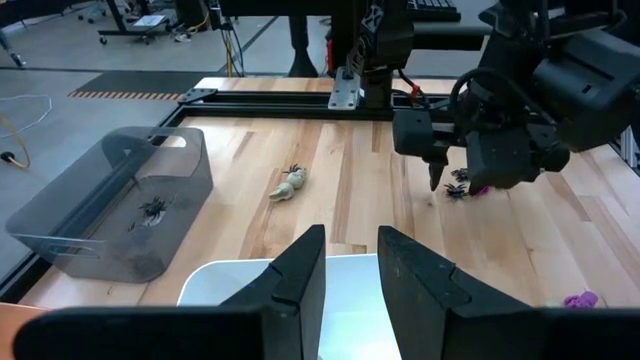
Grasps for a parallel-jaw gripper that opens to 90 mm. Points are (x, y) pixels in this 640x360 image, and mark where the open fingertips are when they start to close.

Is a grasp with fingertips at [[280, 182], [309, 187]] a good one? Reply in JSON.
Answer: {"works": true}

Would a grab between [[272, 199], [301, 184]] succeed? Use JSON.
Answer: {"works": false, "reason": "finger_hits_object"}

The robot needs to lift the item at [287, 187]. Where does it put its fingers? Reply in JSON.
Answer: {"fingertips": [[279, 206], [294, 166]]}

